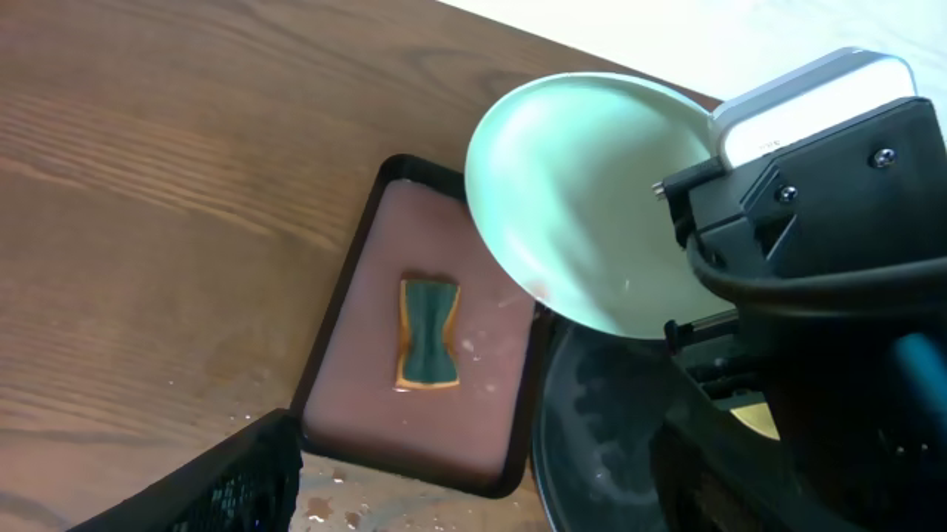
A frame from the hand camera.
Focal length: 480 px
my fingertips and the sponge, less than 740mm apart? Yes.
